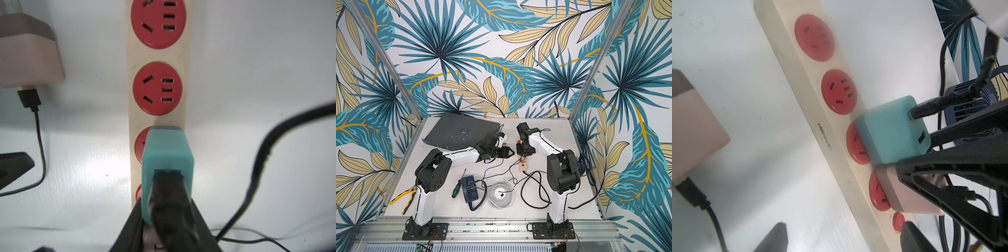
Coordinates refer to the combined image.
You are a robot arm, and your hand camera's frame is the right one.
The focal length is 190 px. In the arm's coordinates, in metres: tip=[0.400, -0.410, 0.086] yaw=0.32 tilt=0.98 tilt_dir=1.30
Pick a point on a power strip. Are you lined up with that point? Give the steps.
Power strip: at (824, 139)
Spot straight below the gripper: (789, 214)
Error right in the image: about 0.020 m
Error up in the image: about 0.053 m
Image right, in the arm's axes = (cos(yaw), sin(yaw)) = (cos(0.32), sin(0.32)) = (0.949, 0.315)
Image up, in the arm's axes = (-sin(yaw), cos(yaw)) = (-0.315, 0.949)
Move = error right * image right + error up * image up = 0.020 * (0.949, 0.315) + 0.053 * (-0.315, 0.949) = (0.002, 0.057) m
New position = tip + move = (0.400, -0.410) + (0.002, 0.057) = (0.402, -0.353) m
Length of the move = sqrt(0.002^2 + 0.057^2) = 0.057 m
Lined up (within 0.02 m)? 0.057 >= 0.02, so no
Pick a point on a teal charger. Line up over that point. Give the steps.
Teal charger: at (891, 130)
Spot straight below the gripper: (789, 214)
Error right in the image: about 0.043 m
Error up in the image: about 0.054 m
Image right, in the arm's axes = (cos(yaw), sin(yaw)) = (cos(0.32), sin(0.32)) = (0.949, 0.315)
Image up, in the arm's axes = (-sin(yaw), cos(yaw)) = (-0.315, 0.949)
Move = error right * image right + error up * image up = 0.043 * (0.949, 0.315) + 0.054 * (-0.315, 0.949) = (0.024, 0.065) m
New position = tip + move = (0.400, -0.410) + (0.024, 0.065) = (0.424, -0.345) m
Length of the move = sqrt(0.024^2 + 0.065^2) = 0.069 m
Lined up to begin with (within 0.02 m)? 0.069 >= 0.02, so no
